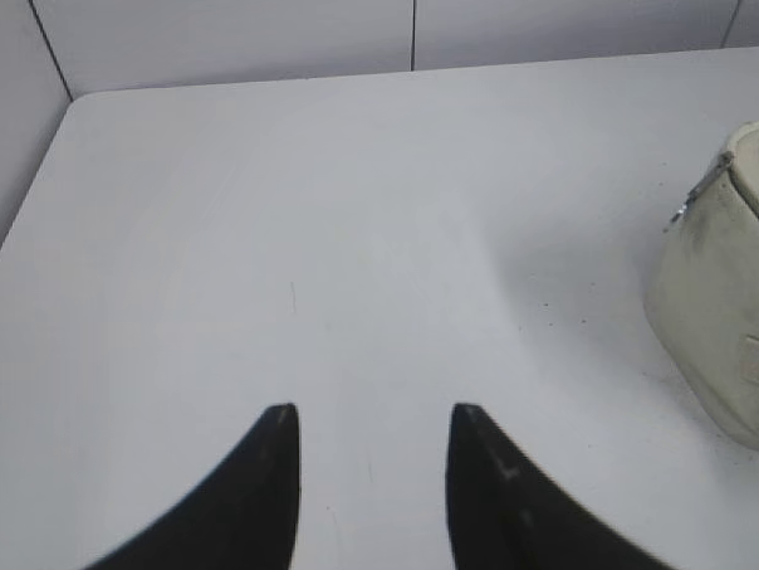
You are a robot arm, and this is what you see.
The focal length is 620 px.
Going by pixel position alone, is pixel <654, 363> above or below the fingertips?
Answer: Above
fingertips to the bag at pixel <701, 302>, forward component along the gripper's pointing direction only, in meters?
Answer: 0.243 m
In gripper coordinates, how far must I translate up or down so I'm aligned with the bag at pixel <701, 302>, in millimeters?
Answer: Down 68 mm
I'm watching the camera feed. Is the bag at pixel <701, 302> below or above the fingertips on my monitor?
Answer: Above
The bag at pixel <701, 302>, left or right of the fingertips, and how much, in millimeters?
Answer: Right 200 mm
